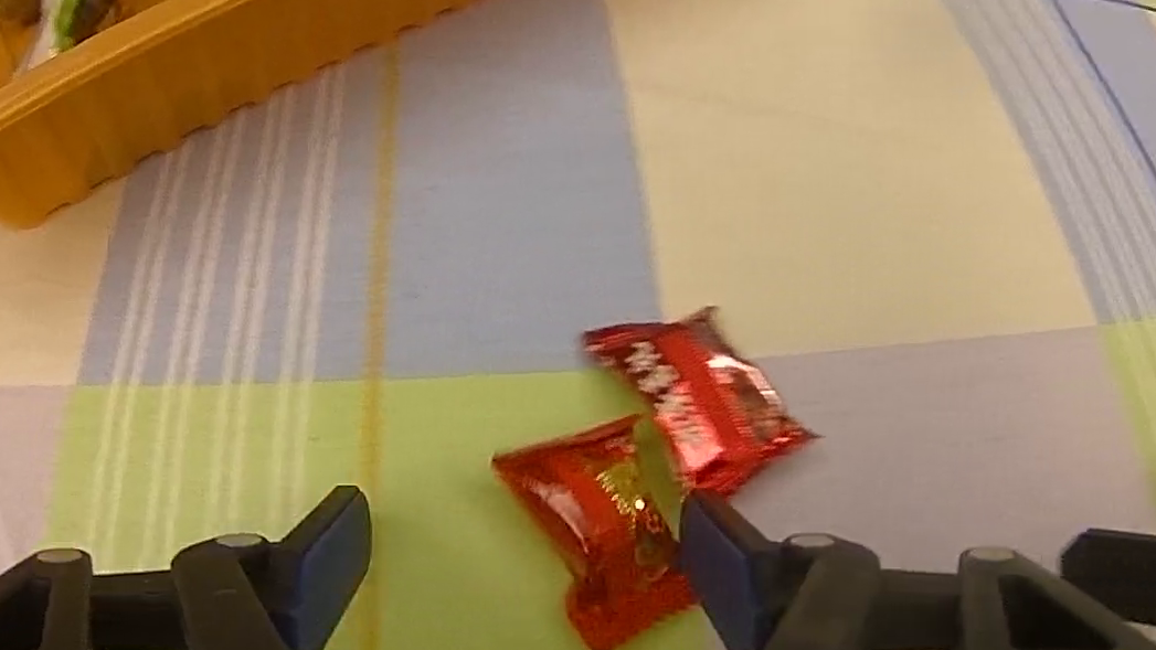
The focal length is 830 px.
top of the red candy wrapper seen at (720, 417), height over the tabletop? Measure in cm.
1.6 centimeters
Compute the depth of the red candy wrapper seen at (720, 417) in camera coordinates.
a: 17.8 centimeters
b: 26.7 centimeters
a
